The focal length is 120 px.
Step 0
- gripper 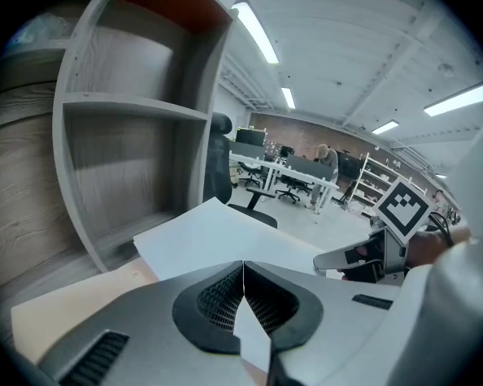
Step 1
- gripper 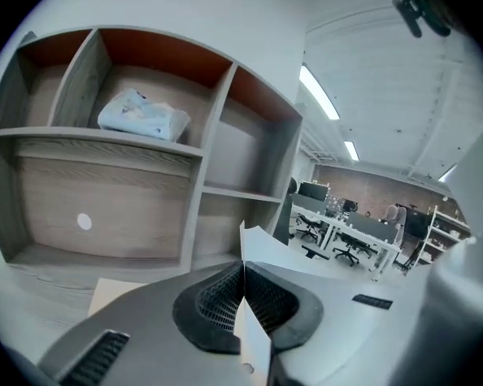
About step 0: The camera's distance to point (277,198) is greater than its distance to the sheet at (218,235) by 2.5 metres.
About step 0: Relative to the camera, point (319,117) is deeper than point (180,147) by 3.3 metres.
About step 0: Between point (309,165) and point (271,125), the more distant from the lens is point (271,125).
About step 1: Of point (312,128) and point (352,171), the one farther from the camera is point (352,171).
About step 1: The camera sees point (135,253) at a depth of 0.3 metres.
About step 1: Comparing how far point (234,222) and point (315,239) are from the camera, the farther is point (315,239).
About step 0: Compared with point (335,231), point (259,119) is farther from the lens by 2.7 metres.
